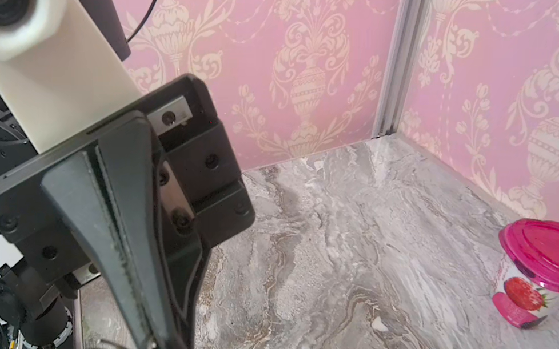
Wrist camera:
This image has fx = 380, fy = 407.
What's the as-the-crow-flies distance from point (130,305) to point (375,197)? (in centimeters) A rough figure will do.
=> It comes to 70 centimeters.
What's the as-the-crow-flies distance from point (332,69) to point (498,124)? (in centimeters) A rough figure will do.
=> It comes to 30 centimeters.
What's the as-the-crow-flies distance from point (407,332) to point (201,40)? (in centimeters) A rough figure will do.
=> It comes to 54 centimeters.
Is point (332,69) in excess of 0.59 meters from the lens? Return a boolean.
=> true
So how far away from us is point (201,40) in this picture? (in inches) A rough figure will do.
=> The depth is 28 inches.
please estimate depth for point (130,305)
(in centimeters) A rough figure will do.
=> 10 centimeters from the camera.
